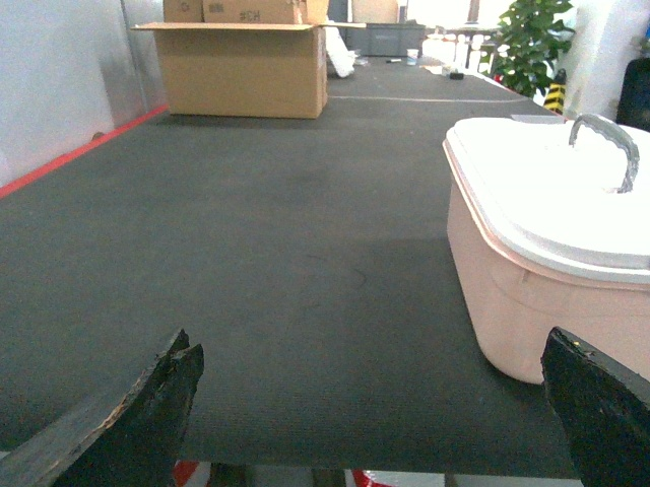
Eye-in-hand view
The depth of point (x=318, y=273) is 51.7 centimeters.
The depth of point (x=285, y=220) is 64.5 centimeters.
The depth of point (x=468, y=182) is 37.5 centimeters.
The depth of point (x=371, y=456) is 32.9 centimeters.
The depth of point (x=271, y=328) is 43.0 centimeters.
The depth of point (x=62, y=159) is 90.8 centimeters.
